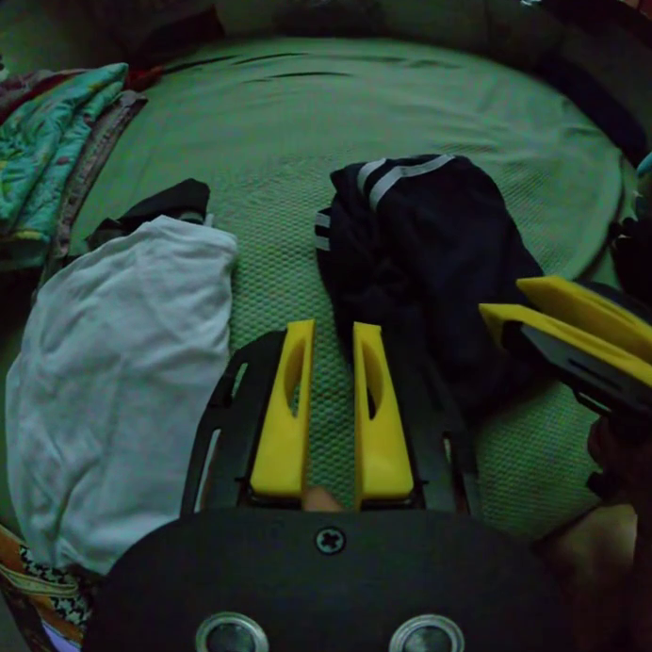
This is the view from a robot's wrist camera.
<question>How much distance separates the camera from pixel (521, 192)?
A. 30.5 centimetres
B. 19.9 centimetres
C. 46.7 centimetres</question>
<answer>A.</answer>
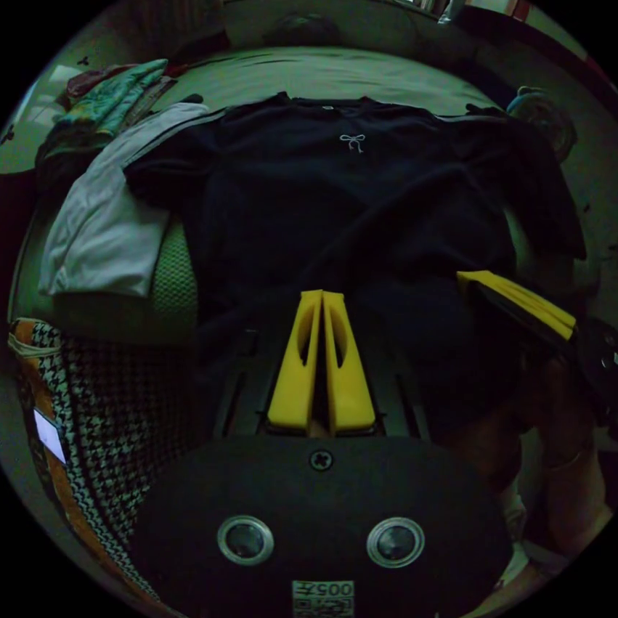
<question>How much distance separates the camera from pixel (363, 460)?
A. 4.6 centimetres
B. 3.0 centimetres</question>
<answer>A.</answer>
